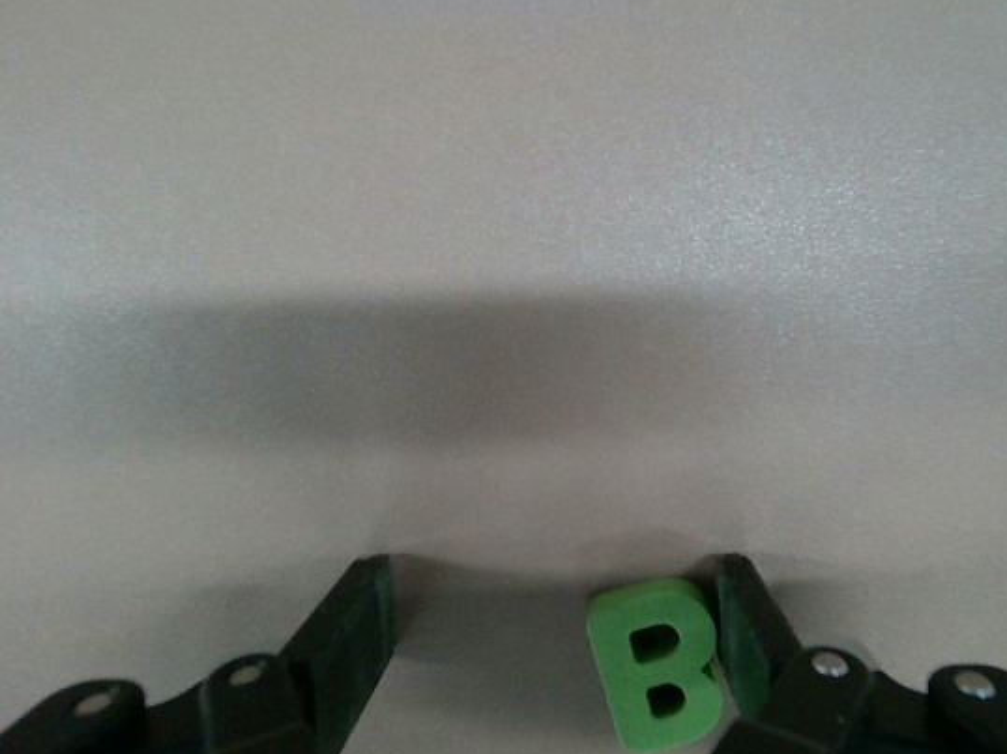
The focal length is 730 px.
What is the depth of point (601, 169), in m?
0.147
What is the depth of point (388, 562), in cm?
14.9
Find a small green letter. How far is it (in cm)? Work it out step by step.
Pixel: (650, 631)
Endpoints: (602, 679), (714, 649)
Size in pixels = √((714 - 602)² + (679 - 649)²) = 116 px
Real size ≈ 2.3 cm
Depth = focal length × real size / size in pixels = 730 × 2.3 / 116 = 14.5 cm
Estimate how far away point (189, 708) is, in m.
0.108
